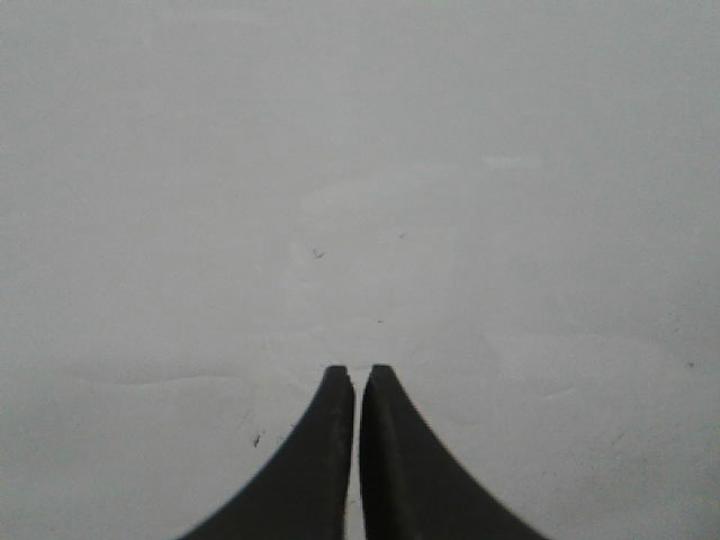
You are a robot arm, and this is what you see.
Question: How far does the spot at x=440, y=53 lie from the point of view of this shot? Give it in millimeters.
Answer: 187 mm

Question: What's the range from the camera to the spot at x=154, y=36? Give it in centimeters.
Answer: 17.0 cm

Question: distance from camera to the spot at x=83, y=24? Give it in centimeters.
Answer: 16.7 cm

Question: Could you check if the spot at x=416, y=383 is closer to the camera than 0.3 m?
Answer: Yes

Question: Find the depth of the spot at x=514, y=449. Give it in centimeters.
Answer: 25.0 cm

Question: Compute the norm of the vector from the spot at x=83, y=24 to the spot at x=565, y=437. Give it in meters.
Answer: 0.248 m

